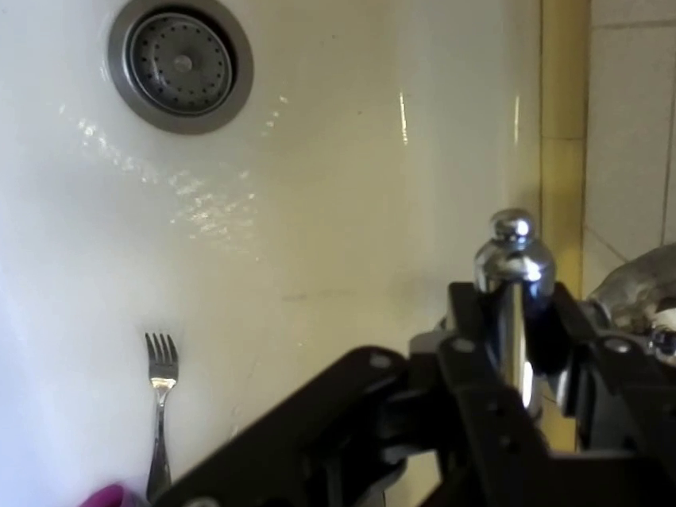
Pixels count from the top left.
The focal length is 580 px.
Operator: If I'm looking through this camera, how far away is the handle @ (x=160, y=462)? (in millimetres)
Robot: 633
Operator: If I'm looking through this camera, how far away is the round steel strainer @ (x=178, y=53)? (in millimetres)
Robot: 494
Operator: Would the round steel strainer @ (x=178, y=53) go between two walls 130 mm apart?
Robot: yes
